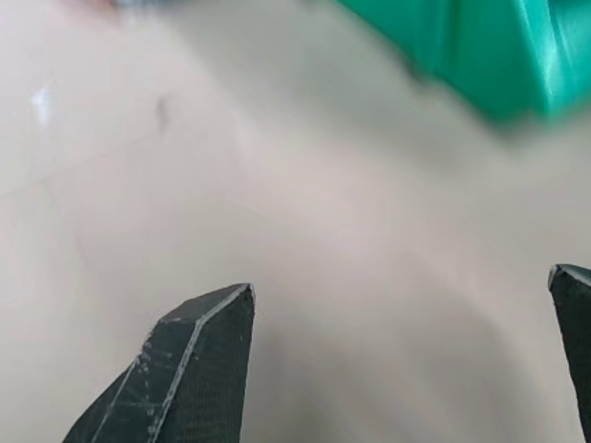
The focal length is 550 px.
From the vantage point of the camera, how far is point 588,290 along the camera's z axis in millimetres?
81

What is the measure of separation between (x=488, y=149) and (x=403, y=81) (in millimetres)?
45

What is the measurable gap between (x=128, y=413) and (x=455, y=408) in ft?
0.24

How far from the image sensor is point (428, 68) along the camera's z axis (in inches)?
7.77

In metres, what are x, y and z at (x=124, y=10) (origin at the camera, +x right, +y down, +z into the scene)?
(-0.072, -0.090, 0.251)

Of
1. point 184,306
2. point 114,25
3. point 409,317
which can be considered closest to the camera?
point 184,306

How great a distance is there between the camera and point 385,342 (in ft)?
0.41

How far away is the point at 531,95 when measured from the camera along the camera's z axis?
0.16 meters

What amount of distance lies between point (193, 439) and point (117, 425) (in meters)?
0.01

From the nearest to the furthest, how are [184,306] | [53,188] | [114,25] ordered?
[184,306]
[53,188]
[114,25]

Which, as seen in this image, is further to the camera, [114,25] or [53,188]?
[114,25]

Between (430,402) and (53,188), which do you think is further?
(53,188)

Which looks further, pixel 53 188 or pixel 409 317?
pixel 53 188

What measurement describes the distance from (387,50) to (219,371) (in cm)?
17.8

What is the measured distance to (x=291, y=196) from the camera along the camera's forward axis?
0.547ft

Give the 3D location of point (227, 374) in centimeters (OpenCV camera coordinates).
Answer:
(-1.0, 2.4, 8.4)

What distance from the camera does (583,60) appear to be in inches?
6.08

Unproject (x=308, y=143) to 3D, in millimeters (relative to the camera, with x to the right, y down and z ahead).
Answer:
(5, -25, 184)

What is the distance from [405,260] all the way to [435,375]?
0.118 feet

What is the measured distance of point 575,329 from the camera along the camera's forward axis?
0.282 feet

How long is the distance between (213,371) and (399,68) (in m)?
0.16

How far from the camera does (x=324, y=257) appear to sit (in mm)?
147

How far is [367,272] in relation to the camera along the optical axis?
5.58 inches
